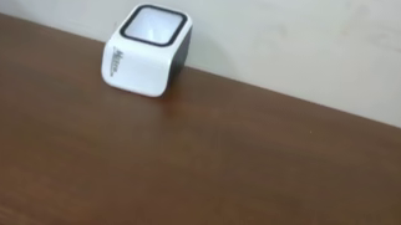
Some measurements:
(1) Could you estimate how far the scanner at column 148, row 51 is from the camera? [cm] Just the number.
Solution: 53.4
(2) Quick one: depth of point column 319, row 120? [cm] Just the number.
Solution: 56.4
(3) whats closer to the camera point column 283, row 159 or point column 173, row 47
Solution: point column 283, row 159
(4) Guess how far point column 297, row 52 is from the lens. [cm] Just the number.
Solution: 58.9
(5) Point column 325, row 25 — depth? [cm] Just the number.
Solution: 55.7
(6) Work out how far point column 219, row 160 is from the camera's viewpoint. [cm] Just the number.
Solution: 44.4
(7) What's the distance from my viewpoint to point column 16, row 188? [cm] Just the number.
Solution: 36.5
